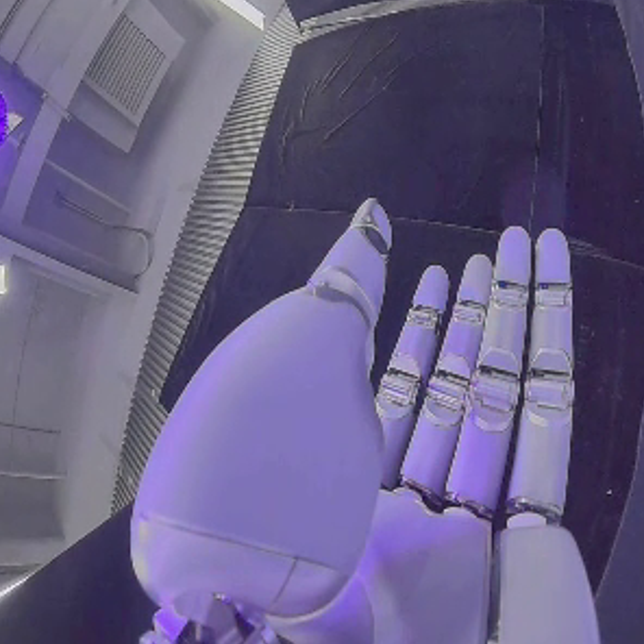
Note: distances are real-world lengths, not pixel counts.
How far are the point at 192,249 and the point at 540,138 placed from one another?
1.479m

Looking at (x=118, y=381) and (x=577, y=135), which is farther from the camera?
(x=118, y=381)

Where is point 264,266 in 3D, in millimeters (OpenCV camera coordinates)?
(-205, -158, 1026)

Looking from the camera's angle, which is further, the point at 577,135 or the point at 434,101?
the point at 434,101

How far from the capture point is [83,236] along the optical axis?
1522 mm

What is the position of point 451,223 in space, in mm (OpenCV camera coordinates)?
(327, -202, 685)

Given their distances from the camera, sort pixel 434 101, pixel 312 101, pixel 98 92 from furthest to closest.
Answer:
pixel 98 92, pixel 312 101, pixel 434 101

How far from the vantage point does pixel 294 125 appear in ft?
3.612

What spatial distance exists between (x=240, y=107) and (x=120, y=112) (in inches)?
36.06

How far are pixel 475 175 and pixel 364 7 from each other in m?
0.902

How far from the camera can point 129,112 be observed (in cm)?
155.8

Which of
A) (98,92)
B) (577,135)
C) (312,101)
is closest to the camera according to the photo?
(577,135)

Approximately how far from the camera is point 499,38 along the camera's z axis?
0.661 meters

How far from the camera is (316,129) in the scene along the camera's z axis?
102.1 cm

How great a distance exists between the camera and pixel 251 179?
1.207 m

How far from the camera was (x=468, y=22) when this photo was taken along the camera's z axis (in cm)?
73.1

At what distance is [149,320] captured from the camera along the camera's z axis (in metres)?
1.548

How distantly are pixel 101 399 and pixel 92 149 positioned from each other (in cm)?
130.8

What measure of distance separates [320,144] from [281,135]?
244 millimetres

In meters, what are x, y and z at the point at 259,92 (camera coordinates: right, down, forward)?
(-0.334, -0.965, 1.352)

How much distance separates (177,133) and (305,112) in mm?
1122

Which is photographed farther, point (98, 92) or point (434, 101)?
point (98, 92)

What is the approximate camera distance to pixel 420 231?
730mm
